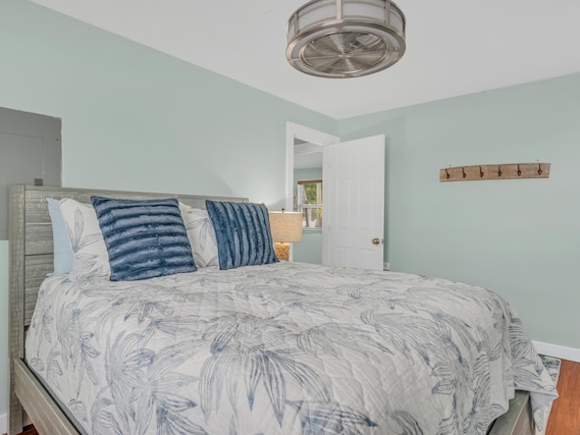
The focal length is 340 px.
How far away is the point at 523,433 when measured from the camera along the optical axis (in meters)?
1.43

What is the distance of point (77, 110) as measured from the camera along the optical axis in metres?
2.10

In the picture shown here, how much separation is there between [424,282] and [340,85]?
214cm

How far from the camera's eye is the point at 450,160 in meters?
3.41

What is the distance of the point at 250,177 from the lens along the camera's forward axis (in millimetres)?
3179

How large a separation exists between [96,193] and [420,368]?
2.04 metres

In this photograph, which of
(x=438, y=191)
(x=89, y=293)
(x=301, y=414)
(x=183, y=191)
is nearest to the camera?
(x=301, y=414)

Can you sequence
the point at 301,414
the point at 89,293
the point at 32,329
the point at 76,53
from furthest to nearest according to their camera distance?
1. the point at 76,53
2. the point at 32,329
3. the point at 89,293
4. the point at 301,414

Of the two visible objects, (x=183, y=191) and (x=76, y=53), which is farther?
(x=183, y=191)

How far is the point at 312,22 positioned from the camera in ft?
4.40

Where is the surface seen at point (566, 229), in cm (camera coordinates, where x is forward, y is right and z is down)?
(281, 231, 10)

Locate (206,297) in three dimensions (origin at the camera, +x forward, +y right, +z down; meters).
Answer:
(1.33, -0.32, 0.31)

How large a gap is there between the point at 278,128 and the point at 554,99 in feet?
7.98

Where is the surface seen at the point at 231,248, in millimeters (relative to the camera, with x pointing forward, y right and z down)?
(2147, -360, 190)

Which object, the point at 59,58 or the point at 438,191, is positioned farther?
the point at 438,191

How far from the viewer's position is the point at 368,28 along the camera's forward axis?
1.31 metres

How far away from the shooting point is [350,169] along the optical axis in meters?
3.86

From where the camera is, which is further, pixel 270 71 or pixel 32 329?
pixel 270 71

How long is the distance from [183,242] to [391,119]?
2822 mm

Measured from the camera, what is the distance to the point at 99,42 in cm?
219

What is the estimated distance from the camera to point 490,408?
3.94 ft

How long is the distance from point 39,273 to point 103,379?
113 cm

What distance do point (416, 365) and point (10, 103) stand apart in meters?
2.29
